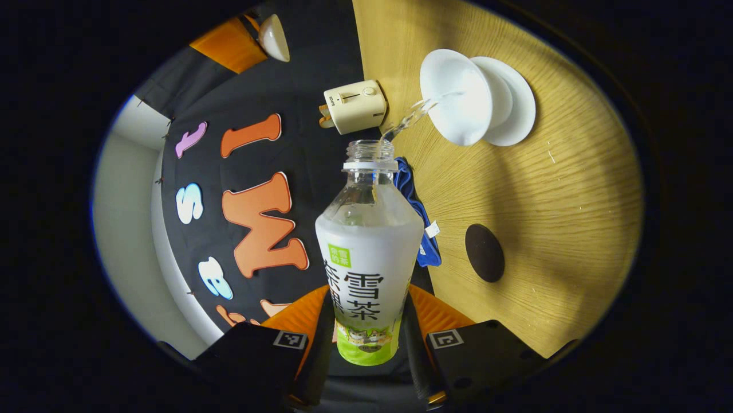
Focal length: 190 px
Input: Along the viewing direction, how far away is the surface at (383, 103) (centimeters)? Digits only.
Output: 38.6
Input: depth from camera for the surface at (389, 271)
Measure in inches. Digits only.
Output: 3.1
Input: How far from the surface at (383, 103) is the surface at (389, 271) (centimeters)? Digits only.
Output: 45.4
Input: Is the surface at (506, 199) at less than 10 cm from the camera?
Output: No
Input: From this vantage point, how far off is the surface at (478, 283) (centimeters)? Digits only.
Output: 23.6
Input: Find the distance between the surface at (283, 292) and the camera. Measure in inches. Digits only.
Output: 20.5
